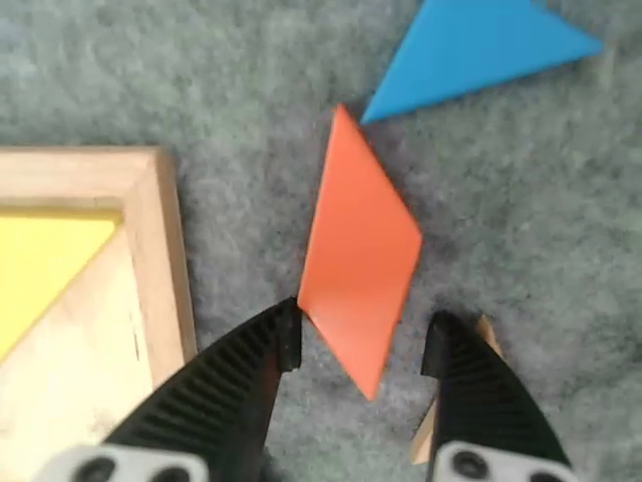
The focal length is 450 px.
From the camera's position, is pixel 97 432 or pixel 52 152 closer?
pixel 52 152

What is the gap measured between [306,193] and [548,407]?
0.292ft

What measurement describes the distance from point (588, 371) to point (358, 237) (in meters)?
0.073

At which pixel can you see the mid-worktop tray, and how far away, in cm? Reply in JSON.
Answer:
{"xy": [162, 250], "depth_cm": 10.8}

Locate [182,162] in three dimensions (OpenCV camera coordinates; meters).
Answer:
(-0.032, -0.018, 0.111)

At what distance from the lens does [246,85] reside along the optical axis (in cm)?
10.4

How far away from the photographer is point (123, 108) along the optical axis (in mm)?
107

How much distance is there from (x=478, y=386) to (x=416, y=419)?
4.6cm

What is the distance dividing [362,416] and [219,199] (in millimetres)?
74

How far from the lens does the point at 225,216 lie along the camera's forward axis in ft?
0.375

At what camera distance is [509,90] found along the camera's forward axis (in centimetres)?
10.0

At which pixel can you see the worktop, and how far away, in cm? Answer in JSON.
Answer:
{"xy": [523, 202], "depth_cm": 10.8}

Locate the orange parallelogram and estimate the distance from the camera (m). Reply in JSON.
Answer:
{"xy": [359, 250], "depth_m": 0.107}

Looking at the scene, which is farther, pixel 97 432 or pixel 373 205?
pixel 97 432

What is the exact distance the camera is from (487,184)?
0.107 metres

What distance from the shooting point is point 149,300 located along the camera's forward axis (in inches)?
4.45

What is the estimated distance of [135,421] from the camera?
0.081m

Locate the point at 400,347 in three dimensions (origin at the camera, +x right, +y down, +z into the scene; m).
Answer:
(0.023, 0.031, 0.124)

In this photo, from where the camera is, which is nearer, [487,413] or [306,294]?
[487,413]

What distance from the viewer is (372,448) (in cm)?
13.5
